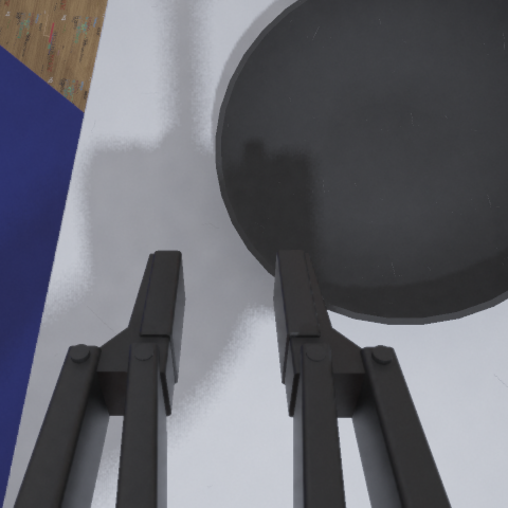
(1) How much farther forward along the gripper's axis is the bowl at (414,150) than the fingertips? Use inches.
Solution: approx. 5.0 inches
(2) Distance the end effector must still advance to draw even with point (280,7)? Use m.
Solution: approx. 0.205 meters
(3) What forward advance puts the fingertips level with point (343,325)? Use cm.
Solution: approx. 6.9 centimeters
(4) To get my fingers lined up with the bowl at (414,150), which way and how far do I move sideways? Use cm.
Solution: 10.1 centimeters right
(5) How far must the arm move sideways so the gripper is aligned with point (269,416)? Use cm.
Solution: 2.6 centimeters right
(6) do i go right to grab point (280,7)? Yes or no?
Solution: yes
